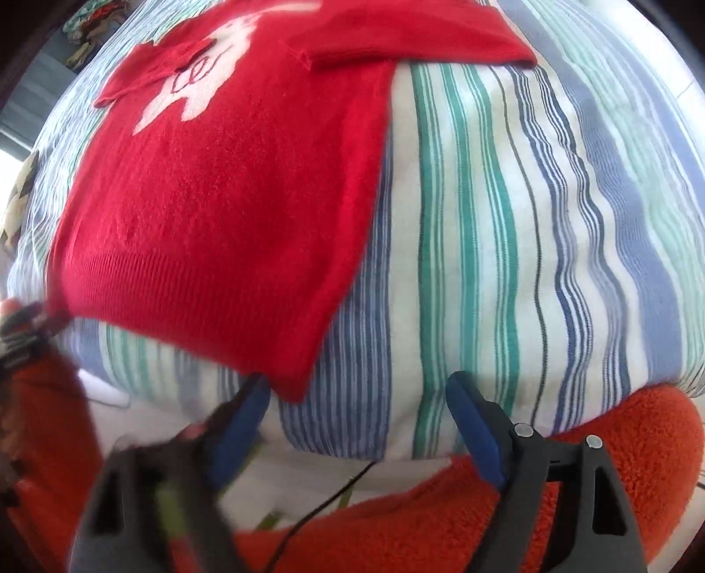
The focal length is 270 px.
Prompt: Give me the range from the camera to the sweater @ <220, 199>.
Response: The sweater @ <220, 199> appears at a camera distance of 4.1 in.

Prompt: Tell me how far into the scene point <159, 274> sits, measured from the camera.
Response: Looking through the camera, point <159, 274> is about 3.9 in away.

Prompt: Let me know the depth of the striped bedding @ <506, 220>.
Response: The striped bedding @ <506, 220> appears at a camera distance of 4.1 in.

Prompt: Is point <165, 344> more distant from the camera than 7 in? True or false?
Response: False.

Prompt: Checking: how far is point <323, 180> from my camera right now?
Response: The image puts point <323, 180> at a depth of 4.3 in.

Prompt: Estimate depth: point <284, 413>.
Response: The estimated depth of point <284, 413> from the camera is 4.3 in.

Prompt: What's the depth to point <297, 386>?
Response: Point <297, 386> sits 4.1 in from the camera.

